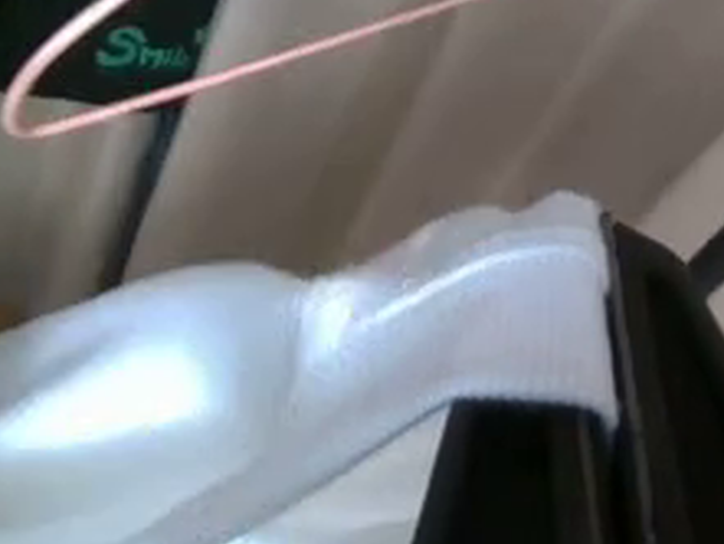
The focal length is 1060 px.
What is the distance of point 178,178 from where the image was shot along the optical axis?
99.8 cm

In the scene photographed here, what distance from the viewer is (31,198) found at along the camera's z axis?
4.295 ft

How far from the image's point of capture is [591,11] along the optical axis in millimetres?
717

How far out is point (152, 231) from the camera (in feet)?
3.50

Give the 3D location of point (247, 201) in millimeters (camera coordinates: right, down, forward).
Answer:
(-100, -64, 1027)

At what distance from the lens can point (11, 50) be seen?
31.26 inches

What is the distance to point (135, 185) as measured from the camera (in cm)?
110.7

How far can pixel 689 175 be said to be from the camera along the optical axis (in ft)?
2.29

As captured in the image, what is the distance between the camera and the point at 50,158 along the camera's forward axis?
1204 millimetres

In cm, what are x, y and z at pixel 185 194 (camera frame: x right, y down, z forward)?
(-15.5, -6.9, 101.7)

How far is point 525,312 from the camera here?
0.11 m

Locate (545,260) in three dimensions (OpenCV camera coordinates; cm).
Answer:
(2.1, -0.1, 12.0)
